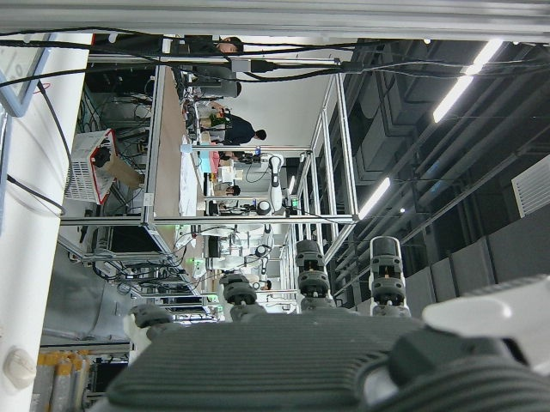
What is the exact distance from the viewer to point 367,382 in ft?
0.274

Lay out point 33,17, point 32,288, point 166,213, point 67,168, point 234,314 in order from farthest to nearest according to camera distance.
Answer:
point 166,213 → point 67,168 → point 32,288 → point 33,17 → point 234,314

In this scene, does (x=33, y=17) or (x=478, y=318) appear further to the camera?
(x=33, y=17)

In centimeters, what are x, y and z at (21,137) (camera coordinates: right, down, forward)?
(-54.3, -15.2, 84.5)

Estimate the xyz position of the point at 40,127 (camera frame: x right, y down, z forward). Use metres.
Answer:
(-0.549, -0.191, 0.928)

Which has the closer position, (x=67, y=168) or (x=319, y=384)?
(x=319, y=384)

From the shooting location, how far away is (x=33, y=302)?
0.868 meters

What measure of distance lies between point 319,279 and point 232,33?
0.410 meters

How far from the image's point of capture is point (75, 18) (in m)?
0.471

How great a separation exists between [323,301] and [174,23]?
1.369 feet

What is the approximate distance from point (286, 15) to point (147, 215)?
164.1 cm

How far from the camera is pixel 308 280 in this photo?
21.3 cm

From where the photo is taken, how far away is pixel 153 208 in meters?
2.021

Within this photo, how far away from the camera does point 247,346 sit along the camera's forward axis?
94 mm

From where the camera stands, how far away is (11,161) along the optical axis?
802 millimetres

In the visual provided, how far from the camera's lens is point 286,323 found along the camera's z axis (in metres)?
0.103

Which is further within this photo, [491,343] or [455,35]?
[455,35]

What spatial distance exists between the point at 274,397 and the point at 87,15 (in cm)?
52.7

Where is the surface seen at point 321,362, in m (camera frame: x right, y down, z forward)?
(0.010, 0.034, 0.088)

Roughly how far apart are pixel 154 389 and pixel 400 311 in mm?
154

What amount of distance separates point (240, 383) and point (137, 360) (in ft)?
0.081

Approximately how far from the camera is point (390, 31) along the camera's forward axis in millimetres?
549

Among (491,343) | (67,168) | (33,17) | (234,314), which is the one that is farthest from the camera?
(67,168)
